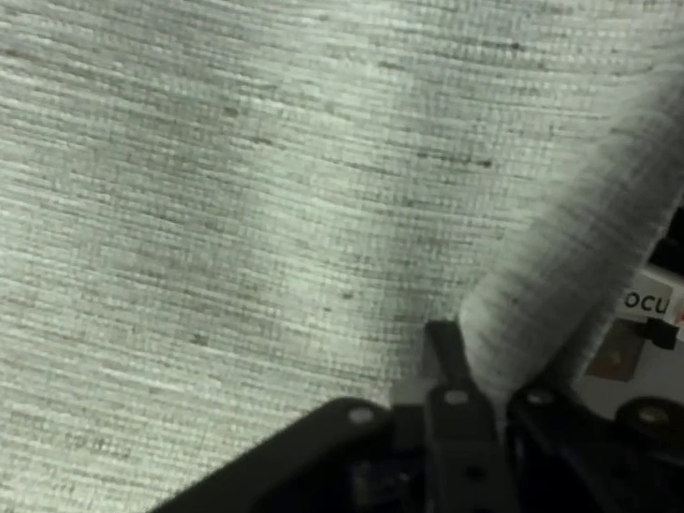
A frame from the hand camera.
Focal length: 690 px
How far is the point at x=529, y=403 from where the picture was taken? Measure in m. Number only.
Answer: 0.126
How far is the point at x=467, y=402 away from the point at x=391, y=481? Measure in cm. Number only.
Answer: 2.0
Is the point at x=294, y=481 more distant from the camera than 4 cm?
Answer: Yes
